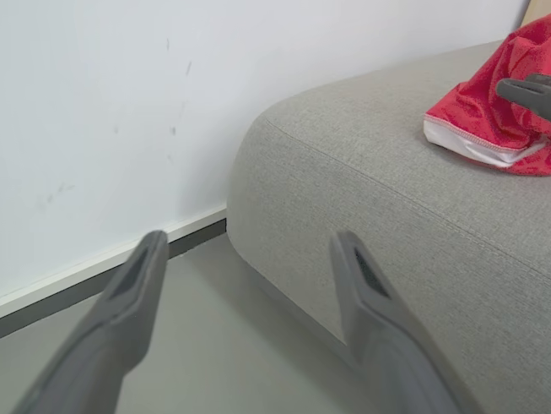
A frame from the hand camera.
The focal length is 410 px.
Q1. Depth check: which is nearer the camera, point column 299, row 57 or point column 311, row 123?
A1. The nearer one is point column 311, row 123.

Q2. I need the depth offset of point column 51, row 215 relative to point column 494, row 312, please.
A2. About 16.5 centimetres further away.

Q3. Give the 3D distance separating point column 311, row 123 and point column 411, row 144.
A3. Estimated: 12.2 centimetres.

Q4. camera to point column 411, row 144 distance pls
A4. Estimated at 47.6 centimetres.

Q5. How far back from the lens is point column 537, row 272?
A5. Approximately 37.2 centimetres.

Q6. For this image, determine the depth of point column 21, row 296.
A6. 55.7 centimetres, roughly.

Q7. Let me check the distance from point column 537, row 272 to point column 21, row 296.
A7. Looks like 63.3 centimetres.

